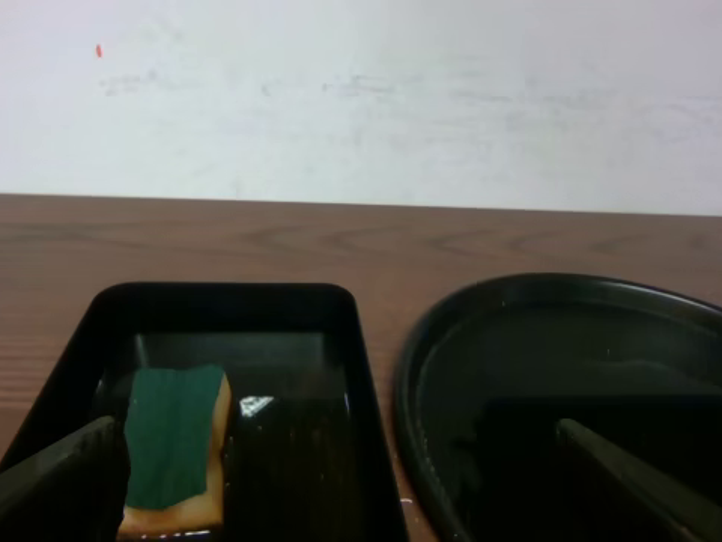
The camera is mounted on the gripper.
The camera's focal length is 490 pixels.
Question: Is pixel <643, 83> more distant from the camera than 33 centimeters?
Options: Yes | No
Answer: Yes

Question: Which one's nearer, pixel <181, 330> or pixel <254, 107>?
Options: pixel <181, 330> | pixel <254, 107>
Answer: pixel <181, 330>

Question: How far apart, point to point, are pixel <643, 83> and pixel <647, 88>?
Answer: 0.9 centimeters

